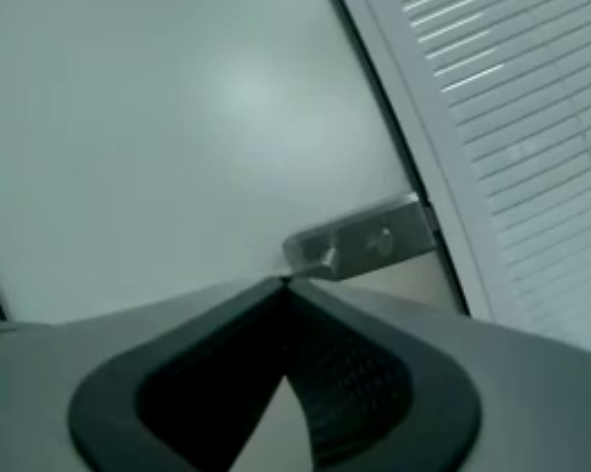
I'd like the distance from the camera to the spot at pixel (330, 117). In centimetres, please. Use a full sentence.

Along the camera's viewing axis, the spot at pixel (330, 117) is 37.3cm out.

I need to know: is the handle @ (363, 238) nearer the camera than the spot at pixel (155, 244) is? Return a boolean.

true

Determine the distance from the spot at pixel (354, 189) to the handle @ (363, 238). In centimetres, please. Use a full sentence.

The vector from the spot at pixel (354, 189) to the handle @ (363, 238) has a length of 5.8cm.

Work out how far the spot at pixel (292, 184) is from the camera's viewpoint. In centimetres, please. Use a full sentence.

Looking through the camera, the spot at pixel (292, 184) is about 40.9cm away.

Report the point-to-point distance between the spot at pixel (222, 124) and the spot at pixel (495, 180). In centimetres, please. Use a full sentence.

The vector from the spot at pixel (222, 124) to the spot at pixel (495, 180) has a length of 33.3cm.

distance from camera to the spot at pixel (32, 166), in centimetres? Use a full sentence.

The distance between the lens and the spot at pixel (32, 166) is 50.3cm.

